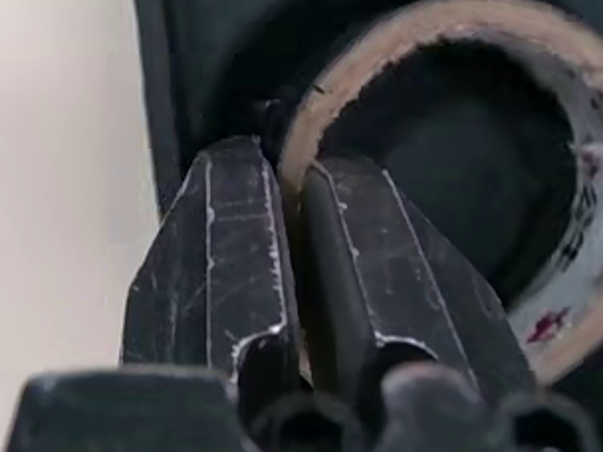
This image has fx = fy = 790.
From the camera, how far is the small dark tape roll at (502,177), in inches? About 4 in from the camera.
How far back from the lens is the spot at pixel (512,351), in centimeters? I'd say 6 cm.
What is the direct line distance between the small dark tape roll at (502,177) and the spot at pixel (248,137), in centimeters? Best guess: 4 cm.
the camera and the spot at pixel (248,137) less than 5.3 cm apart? No
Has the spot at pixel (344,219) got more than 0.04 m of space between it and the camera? Yes
